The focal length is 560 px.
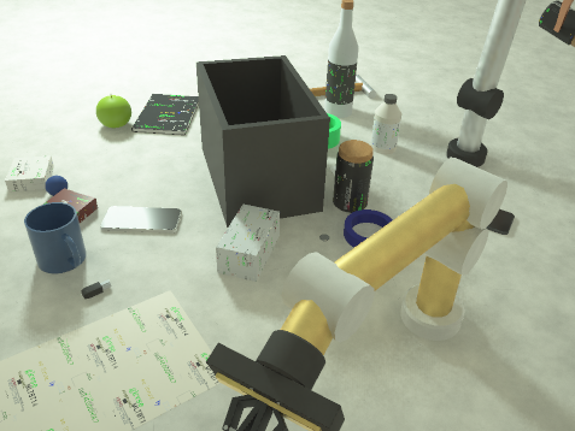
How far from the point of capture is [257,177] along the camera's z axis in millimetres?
1063

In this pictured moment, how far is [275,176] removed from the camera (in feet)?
3.521

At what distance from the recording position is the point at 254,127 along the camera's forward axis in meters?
0.994

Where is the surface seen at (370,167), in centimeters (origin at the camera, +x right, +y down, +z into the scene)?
(16.6, -9.5, 110.2)

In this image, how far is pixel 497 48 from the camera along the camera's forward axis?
1.151m

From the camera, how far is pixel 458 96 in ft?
4.069

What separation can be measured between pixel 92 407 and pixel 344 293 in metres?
0.409

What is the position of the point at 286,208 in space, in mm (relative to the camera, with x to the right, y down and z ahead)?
(-1, -14, 1130)

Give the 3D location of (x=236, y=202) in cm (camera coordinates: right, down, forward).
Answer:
(-9.6, -2.5, 108.6)

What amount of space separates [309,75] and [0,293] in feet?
3.463

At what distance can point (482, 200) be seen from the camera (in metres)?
0.748

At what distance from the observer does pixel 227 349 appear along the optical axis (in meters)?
0.649

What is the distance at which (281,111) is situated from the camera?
1.310 metres

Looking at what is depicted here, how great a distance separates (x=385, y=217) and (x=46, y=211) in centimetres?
62.5

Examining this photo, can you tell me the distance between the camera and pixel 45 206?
1.009m
